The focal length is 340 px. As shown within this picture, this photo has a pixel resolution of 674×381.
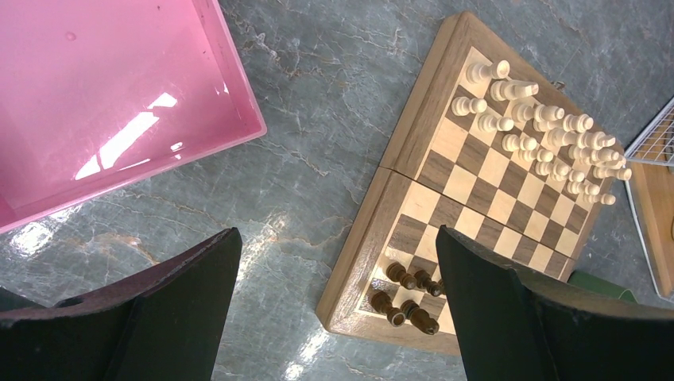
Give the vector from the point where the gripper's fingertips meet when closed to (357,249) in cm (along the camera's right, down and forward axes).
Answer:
(1.4, 2.9, 13.1)

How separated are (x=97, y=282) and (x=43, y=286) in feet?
0.093

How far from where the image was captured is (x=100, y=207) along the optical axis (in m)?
0.220

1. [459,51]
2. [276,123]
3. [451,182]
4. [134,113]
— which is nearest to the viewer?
[134,113]

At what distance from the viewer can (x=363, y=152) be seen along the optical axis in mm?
290

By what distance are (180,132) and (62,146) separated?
2.60 inches

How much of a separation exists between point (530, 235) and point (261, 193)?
282 millimetres

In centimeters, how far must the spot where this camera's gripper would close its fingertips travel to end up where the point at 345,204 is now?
14.3

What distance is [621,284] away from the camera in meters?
0.509

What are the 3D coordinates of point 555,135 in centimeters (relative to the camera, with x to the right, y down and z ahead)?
(20.9, -5.5, 33.5)

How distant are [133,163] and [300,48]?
13.9 centimetres

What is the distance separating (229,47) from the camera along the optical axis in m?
0.171

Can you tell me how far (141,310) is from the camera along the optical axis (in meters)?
0.074

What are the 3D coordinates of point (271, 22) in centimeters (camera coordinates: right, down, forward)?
(-5.0, -11.9, 24.0)

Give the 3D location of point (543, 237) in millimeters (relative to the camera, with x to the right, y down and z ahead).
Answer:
(218, 51, 370)

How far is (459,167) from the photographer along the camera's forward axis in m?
0.301

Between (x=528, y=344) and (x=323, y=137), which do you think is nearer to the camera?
(x=528, y=344)

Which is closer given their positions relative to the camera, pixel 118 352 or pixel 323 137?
pixel 118 352

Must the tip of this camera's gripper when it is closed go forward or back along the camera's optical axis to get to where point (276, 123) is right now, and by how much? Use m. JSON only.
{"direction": "forward", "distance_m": 0.106}

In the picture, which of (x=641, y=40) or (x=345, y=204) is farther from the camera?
(x=641, y=40)

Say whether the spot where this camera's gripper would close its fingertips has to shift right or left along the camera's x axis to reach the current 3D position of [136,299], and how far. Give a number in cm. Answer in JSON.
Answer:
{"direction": "left", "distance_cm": 4.3}

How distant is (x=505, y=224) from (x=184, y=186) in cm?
29.2

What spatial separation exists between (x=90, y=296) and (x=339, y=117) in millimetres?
220

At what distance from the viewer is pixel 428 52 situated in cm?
29.4

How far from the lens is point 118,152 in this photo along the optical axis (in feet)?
0.706

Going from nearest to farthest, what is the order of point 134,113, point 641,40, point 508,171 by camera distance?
point 134,113 → point 508,171 → point 641,40

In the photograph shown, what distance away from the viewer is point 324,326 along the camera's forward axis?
28.3cm
